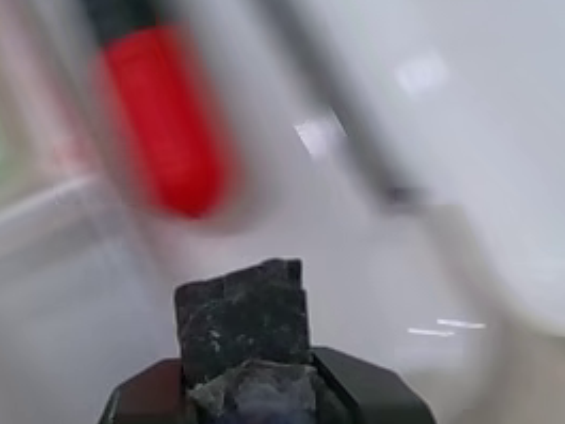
Operator: Estimate the distance between the camera and the spot at pixel column 180, row 248. Round it.
Robot: Approximately 0.15 m.
Operator: Relative to the camera, is the spot at pixel column 250, row 45 nearer than the spot at pixel column 263, row 410? Reply YES or NO.
Robot: NO.
Operator: What is the direct line distance between the spot at pixel column 180, row 248 and the spot at pixel column 269, row 399? Round it.
Robot: Approximately 0.07 m.
